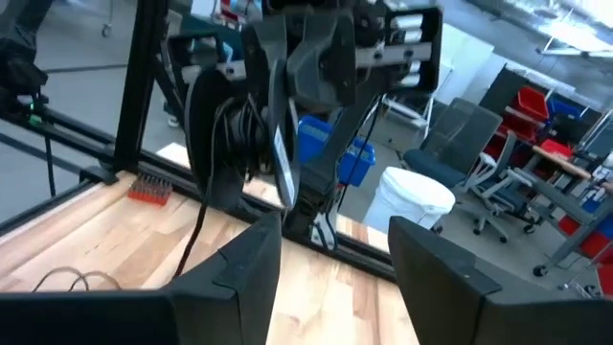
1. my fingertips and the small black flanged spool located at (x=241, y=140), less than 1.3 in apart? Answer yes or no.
No.
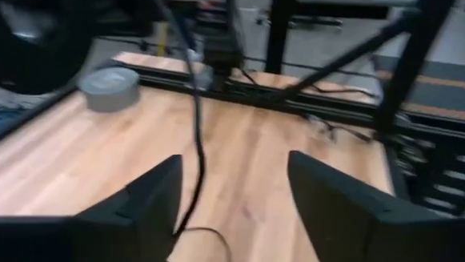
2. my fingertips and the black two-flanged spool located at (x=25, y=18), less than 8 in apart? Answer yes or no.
Yes.
